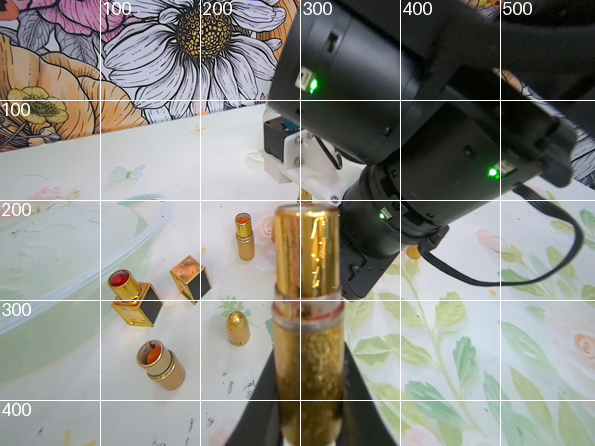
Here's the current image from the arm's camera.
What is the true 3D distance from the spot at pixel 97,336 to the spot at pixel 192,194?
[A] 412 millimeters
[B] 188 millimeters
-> B
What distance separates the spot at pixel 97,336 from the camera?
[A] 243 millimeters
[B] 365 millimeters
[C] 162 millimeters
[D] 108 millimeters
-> A
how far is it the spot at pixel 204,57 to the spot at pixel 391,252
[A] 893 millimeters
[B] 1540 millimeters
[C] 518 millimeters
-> C
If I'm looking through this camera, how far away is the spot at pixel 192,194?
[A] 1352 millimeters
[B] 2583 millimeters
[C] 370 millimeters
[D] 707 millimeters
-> C
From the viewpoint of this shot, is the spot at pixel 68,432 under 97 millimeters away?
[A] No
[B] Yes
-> A
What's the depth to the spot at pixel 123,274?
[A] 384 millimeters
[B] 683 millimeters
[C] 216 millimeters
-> C
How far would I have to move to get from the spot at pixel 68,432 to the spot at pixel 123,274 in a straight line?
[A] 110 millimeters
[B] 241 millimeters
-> A
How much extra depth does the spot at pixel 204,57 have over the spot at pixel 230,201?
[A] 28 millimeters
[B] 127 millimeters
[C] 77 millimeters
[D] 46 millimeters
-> B
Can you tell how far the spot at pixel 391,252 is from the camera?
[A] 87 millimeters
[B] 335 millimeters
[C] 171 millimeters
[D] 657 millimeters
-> C
